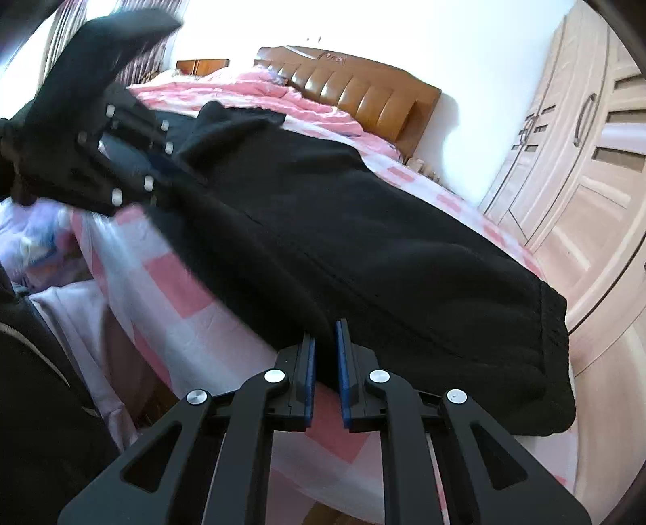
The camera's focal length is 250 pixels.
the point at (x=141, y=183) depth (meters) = 0.12
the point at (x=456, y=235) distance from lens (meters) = 0.25
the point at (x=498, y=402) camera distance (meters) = 0.11
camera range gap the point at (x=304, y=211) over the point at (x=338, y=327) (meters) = 0.10
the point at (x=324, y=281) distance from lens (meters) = 0.15
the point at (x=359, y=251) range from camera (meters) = 0.18
